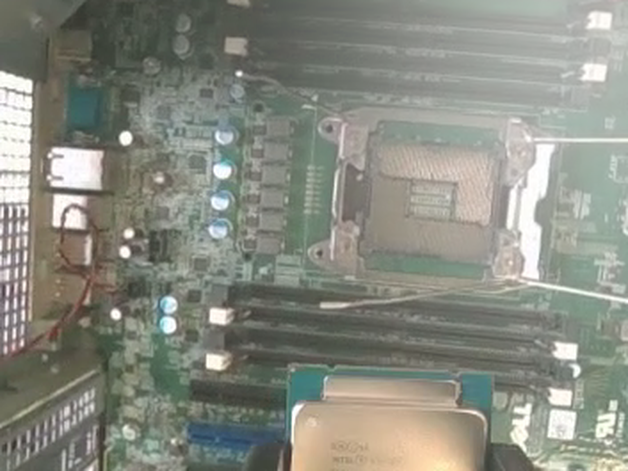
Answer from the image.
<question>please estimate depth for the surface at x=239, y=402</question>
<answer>322 mm.</answer>
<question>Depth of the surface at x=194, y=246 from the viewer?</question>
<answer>326 mm or so.</answer>
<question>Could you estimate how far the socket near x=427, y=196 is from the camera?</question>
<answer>About 307 mm from the camera.</answer>
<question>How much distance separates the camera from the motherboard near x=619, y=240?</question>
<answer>Depth: 304 mm.</answer>
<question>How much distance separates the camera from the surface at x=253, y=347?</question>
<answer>Around 322 mm.</answer>
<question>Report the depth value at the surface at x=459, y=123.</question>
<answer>Roughly 306 mm.</answer>
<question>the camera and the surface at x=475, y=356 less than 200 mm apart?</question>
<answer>No</answer>
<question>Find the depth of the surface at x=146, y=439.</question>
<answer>Maybe 335 mm.</answer>
